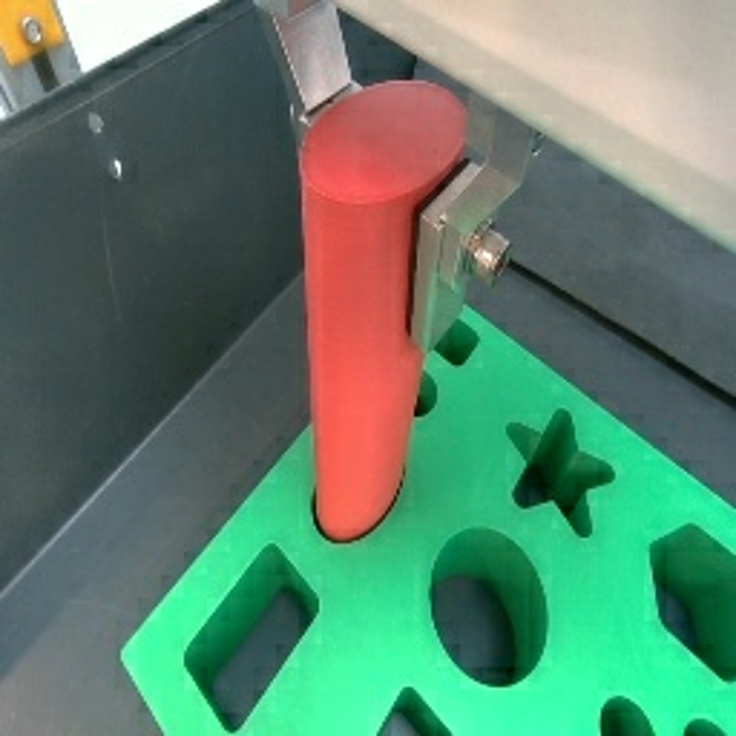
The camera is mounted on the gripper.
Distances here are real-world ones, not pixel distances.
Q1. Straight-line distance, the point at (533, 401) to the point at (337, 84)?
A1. about 18.1 centimetres

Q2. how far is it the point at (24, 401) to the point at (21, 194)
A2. about 8.0 centimetres

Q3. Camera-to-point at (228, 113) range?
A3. about 28.5 centimetres

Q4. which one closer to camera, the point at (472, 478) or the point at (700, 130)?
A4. the point at (700, 130)

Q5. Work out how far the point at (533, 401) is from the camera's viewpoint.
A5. about 25.3 centimetres

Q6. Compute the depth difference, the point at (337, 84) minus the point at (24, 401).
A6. about -10.9 centimetres

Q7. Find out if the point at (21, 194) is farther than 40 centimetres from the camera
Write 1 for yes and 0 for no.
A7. 0

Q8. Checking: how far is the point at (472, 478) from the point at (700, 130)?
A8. about 18.1 centimetres

